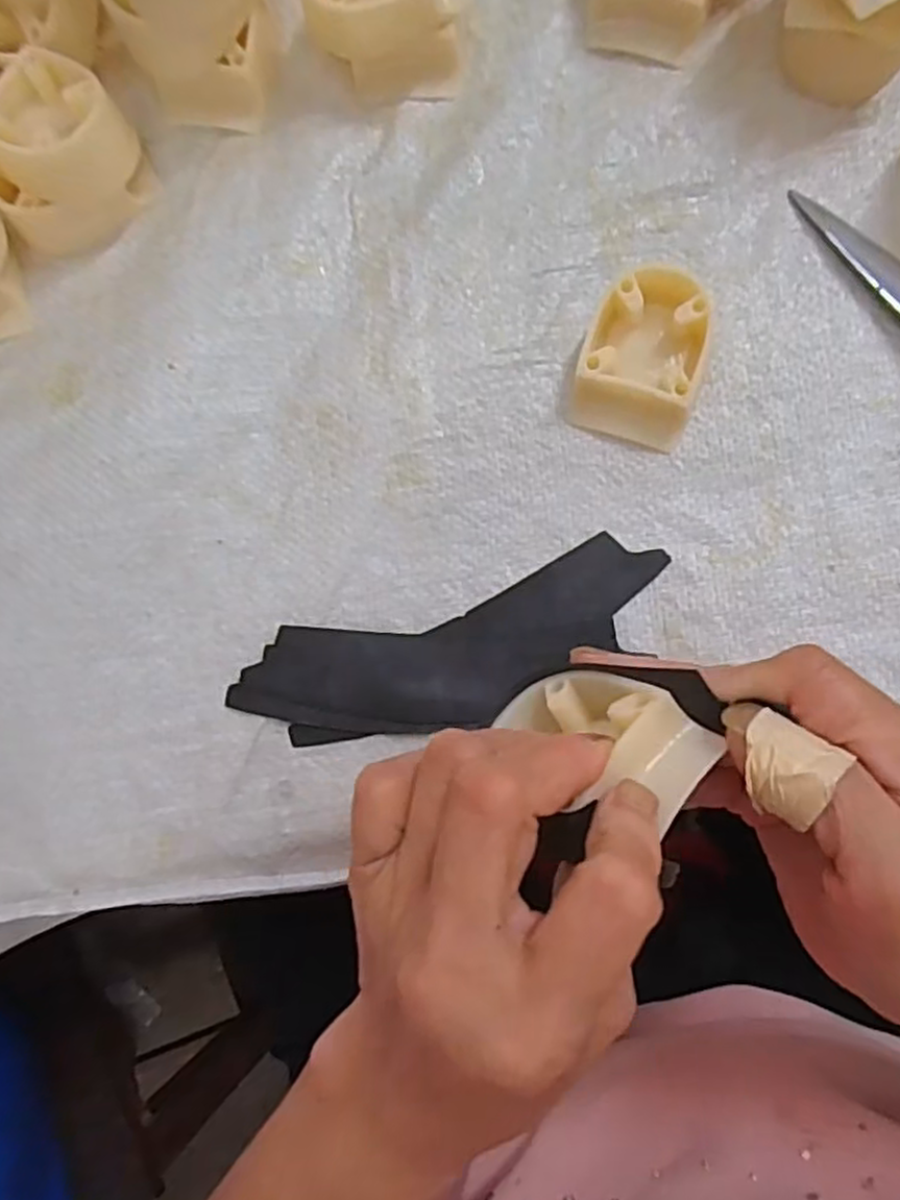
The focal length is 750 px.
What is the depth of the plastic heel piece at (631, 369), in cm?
28.4
